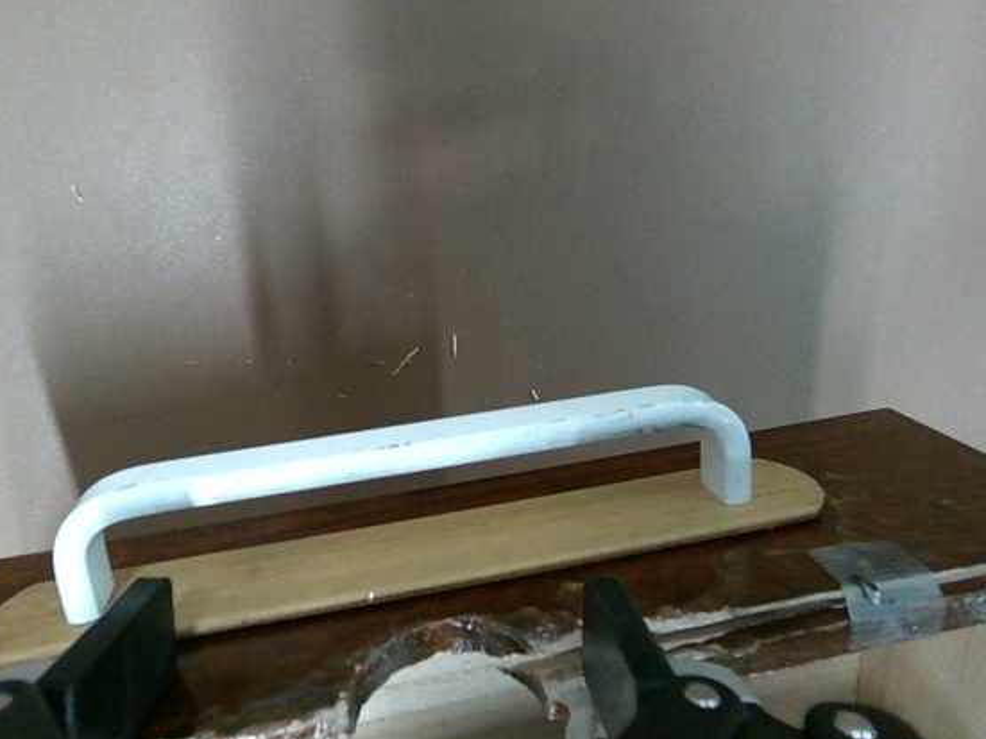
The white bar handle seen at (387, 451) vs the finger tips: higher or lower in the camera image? higher
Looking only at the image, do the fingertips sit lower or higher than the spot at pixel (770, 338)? lower
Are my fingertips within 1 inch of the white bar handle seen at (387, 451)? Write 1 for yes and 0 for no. 0
